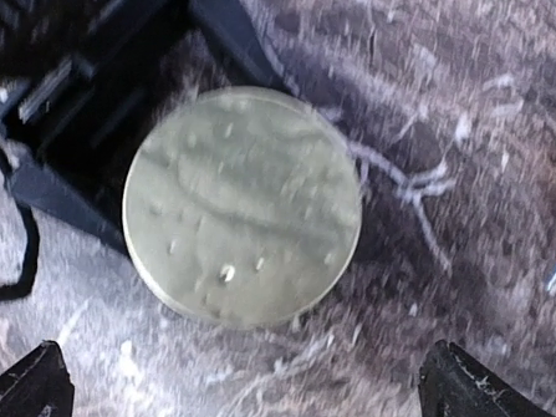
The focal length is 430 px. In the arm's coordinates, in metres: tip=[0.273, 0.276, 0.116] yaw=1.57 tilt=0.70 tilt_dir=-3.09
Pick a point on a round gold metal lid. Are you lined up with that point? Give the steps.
Round gold metal lid: at (244, 197)
Where the gripper would land if lowered vertically: (251, 341)
Gap right in the image ≈ -0.002 m
Gap up in the image ≈ 0.049 m
Image right, in the arm's axes = (cos(yaw), sin(yaw)) = (cos(1.57), sin(1.57)) = (0.001, 1.000)
Image up, in the arm's axes = (-sin(yaw), cos(yaw)) = (-1.000, 0.001)
Move = gap right × image right + gap up × image up = -0.002 × (0.001, 1.000) + 0.049 × (-1.000, 0.001) = (-0.049, -0.002) m
New position = tip + move = (0.273, 0.276) + (-0.049, -0.002) = (0.224, 0.274) m
Distance to move = √((-0.049)² + (-0.002)²) = 0.049 m
Lined up (within 0.02 m)? 0.049 ≥ 0.02, so no
